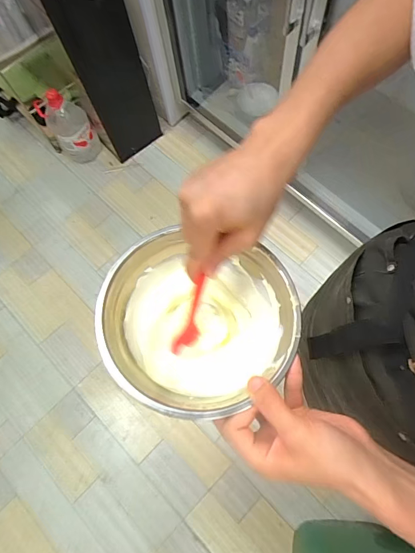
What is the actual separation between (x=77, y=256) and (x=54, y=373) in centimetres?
46.5

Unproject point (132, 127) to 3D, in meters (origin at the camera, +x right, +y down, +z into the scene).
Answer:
(-0.320, -0.640, 1.583)

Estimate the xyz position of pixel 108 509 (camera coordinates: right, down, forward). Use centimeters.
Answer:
(-32.2, 76.3, 123.9)

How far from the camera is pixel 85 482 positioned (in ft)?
4.139

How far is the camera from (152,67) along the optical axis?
56.17 inches

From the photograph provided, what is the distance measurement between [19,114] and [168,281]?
1.745 m

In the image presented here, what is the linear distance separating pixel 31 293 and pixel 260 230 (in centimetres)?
141.3

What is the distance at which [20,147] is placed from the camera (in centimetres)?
172.5

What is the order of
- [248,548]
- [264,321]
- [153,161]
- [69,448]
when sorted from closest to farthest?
[264,321] → [248,548] → [69,448] → [153,161]

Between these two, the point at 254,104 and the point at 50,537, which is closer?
the point at 50,537

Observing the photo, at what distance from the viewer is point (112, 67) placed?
1.337 m

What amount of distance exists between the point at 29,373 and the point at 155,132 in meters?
1.130

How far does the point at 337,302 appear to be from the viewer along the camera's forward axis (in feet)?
1.614

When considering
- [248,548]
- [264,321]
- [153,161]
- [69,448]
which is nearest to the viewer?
[264,321]

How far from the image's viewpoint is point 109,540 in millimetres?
1208

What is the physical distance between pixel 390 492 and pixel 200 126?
160.3 cm

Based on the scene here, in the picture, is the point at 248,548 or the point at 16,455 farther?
the point at 16,455

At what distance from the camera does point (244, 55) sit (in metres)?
1.323

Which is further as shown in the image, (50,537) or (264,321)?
(50,537)

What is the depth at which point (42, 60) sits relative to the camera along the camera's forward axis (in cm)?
157.0

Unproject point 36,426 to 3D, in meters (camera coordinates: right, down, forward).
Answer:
(-0.605, 0.528, 1.338)

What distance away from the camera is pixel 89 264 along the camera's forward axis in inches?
59.82

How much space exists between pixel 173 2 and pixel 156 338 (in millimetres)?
1355
